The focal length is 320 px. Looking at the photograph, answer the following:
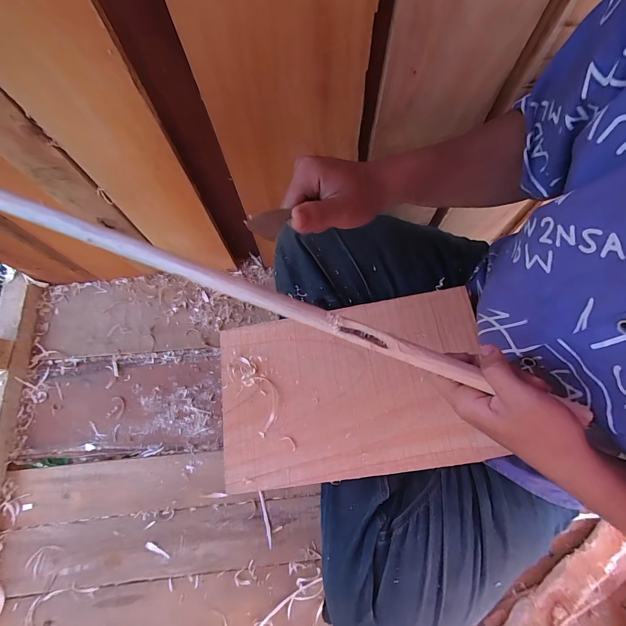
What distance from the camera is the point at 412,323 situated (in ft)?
1.30

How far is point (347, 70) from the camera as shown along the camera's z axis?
0.32 m

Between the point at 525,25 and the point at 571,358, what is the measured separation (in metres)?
0.30

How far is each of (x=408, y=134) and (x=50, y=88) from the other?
1.177ft

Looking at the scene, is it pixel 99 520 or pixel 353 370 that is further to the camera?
pixel 99 520

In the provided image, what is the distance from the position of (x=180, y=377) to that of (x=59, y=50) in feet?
1.50

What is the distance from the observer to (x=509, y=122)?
33.2 centimetres

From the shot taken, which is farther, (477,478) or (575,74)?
(477,478)

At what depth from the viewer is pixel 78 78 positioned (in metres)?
0.30

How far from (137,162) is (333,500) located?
0.46 metres

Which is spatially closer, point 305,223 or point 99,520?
point 305,223

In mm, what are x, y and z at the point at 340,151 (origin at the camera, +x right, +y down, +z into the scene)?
(35, -195, 396)

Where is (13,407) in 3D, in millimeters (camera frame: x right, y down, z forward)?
(-512, 164, 566)

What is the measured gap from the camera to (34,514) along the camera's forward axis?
1.728 ft

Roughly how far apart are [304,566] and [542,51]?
717 mm

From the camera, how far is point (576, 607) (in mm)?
437

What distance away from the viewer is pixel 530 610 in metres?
0.43

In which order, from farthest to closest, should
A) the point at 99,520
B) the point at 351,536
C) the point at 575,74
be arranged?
1. the point at 99,520
2. the point at 351,536
3. the point at 575,74

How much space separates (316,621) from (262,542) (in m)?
0.14

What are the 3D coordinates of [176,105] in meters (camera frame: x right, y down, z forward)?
(-0.147, -0.225, 0.365)

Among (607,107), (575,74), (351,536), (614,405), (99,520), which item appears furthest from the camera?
(99,520)

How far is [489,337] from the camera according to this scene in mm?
340

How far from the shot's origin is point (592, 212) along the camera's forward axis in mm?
214
